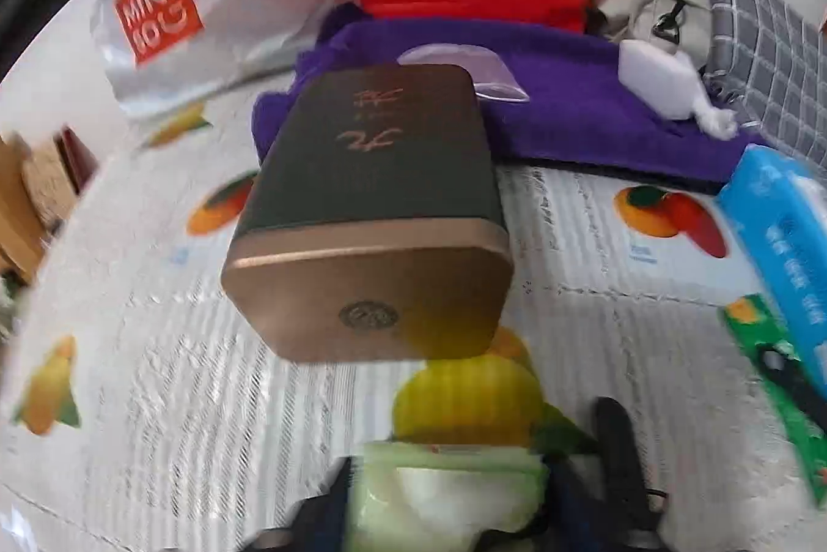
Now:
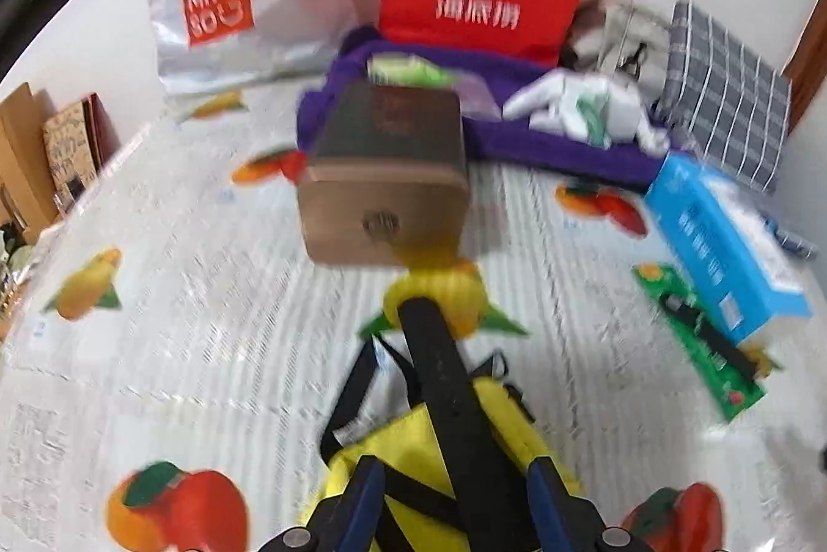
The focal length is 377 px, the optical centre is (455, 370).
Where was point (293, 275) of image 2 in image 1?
[264, 380]
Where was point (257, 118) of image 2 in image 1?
[220, 136]
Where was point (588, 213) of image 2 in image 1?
[658, 231]
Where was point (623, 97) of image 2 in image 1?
[673, 68]
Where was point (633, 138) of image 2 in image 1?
[689, 117]
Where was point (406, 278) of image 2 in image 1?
[422, 376]
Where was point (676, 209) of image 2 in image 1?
[763, 220]
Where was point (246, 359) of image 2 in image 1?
[220, 518]
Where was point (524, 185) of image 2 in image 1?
[572, 191]
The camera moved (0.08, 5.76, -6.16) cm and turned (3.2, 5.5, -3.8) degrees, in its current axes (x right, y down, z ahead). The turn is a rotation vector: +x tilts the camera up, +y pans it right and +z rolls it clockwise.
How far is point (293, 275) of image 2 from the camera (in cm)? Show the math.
Match in image 1: (264, 380)
Lens distortion: too large to triangulate
Depth ≈ 18.7 cm
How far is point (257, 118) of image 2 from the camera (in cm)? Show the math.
Match in image 1: (220, 136)
Lens distortion: too large to triangulate
Depth ≈ 25.6 cm
